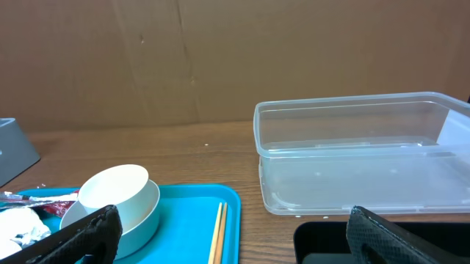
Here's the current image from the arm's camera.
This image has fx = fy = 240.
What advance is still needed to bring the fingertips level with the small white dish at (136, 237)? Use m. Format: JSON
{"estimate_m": 0.132}

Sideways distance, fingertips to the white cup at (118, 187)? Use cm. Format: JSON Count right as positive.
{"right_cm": -13.9}

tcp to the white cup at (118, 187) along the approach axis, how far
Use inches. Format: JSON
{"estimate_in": 6.3}

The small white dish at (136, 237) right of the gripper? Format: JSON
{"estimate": false}

